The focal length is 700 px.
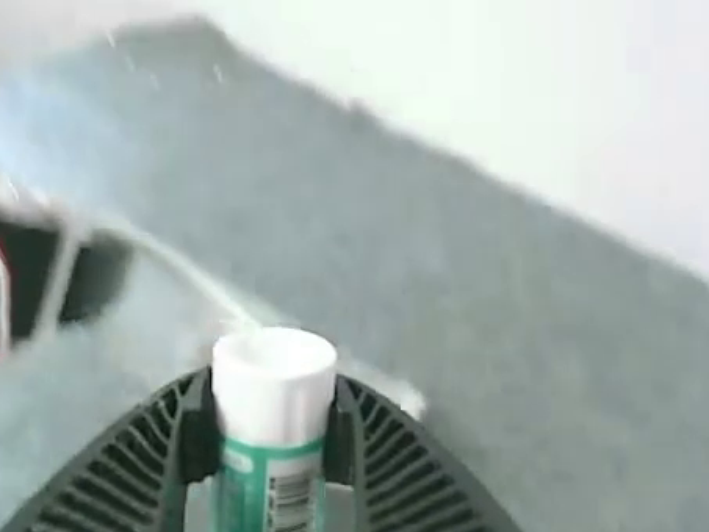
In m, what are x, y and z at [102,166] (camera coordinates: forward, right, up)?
(0.584, -0.213, 0.084)

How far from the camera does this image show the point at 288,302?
49.2 cm

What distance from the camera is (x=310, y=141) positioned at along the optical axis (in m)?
0.63

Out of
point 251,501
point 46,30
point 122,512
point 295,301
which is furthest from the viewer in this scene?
point 46,30

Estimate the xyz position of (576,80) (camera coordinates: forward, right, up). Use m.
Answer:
(0.529, 0.164, 0.137)

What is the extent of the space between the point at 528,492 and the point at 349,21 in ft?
1.46

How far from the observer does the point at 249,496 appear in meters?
0.12

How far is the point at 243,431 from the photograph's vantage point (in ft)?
0.38

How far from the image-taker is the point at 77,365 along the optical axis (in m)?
0.44

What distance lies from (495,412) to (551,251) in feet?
0.55

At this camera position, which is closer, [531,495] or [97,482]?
[97,482]

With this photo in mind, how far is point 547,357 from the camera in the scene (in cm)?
47.0

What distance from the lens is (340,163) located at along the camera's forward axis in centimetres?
61.0

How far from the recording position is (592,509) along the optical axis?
0.37 meters

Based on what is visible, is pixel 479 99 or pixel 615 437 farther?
pixel 479 99

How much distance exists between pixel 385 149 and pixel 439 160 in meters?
0.05

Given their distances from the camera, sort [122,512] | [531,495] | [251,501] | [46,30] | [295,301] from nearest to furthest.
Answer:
1. [122,512]
2. [251,501]
3. [531,495]
4. [295,301]
5. [46,30]

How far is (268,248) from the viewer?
0.53m

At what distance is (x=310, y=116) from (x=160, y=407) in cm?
57.2

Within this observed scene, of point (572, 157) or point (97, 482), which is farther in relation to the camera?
point (572, 157)

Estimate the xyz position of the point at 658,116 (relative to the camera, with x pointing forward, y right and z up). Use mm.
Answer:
(501, 210, 104)

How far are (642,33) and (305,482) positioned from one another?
457 millimetres

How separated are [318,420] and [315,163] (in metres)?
0.50
